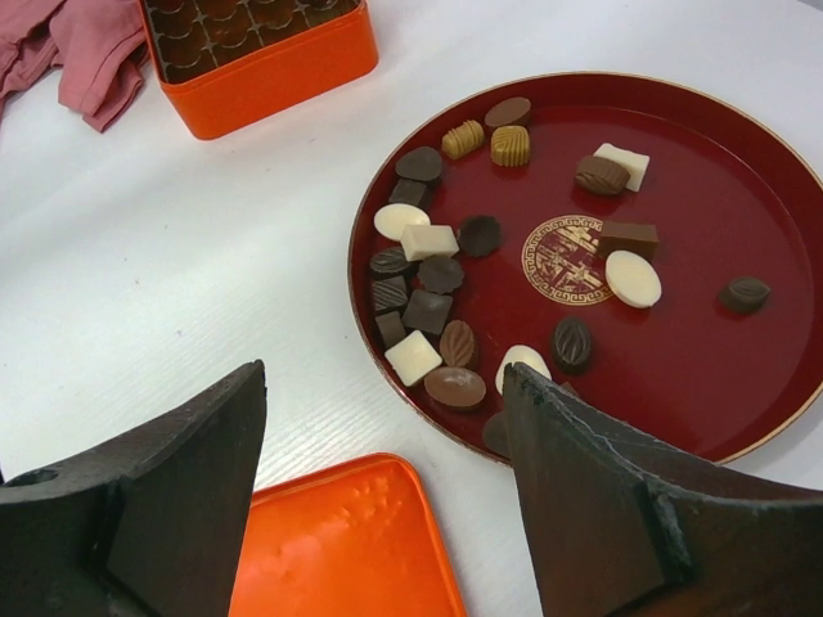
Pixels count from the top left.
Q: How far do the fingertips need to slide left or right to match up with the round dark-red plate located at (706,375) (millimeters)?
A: right: 187
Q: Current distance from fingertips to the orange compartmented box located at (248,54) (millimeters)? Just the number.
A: 381
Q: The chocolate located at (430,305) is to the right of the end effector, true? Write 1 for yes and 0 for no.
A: 1
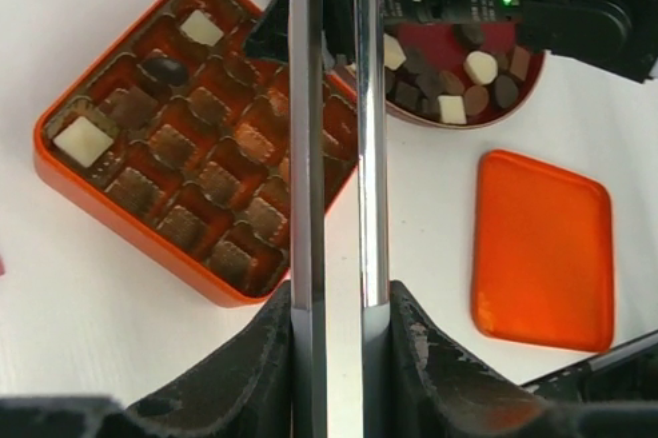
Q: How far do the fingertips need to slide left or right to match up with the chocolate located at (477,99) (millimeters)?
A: right: 128
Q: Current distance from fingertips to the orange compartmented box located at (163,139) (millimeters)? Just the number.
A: 291
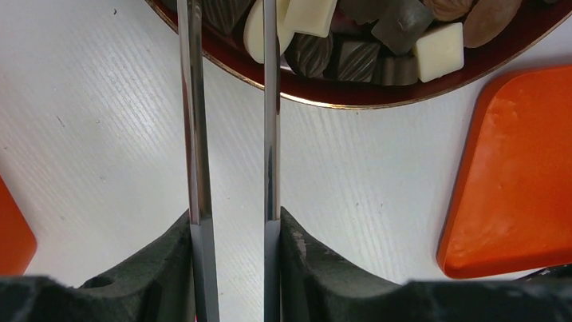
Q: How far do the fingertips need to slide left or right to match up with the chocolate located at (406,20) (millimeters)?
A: right: 92
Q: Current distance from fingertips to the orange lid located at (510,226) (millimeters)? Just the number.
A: 279
